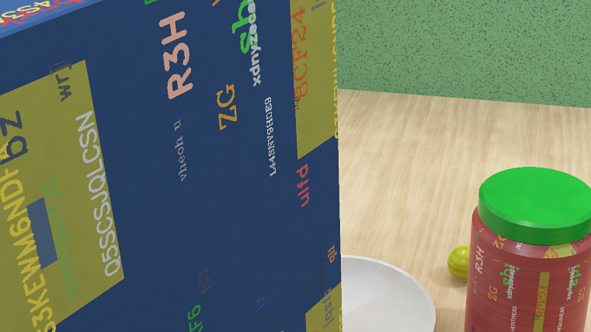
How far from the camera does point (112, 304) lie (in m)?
0.259

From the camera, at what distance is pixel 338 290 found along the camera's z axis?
0.377m

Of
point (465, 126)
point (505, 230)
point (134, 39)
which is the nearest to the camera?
point (134, 39)

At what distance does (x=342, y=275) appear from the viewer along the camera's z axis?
0.588 meters

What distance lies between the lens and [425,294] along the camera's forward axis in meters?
0.548

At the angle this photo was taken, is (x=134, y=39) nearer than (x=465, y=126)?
Yes

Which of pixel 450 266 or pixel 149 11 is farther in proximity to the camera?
pixel 450 266

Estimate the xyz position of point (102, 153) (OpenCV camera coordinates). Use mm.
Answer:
(-55, -3, 239)

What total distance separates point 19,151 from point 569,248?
0.341 meters

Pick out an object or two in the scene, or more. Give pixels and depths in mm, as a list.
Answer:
- jar (530,266): 469 mm

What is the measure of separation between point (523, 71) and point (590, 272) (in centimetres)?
39.3

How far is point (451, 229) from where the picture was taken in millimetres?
665

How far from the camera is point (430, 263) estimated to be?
2.056ft

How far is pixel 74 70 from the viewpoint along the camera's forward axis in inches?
8.76

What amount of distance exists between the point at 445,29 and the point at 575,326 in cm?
41.8

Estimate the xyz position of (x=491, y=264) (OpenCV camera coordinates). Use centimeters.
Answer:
(11.3, 5.7, 48.4)

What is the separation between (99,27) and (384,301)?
0.388 metres

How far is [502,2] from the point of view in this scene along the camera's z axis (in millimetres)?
815
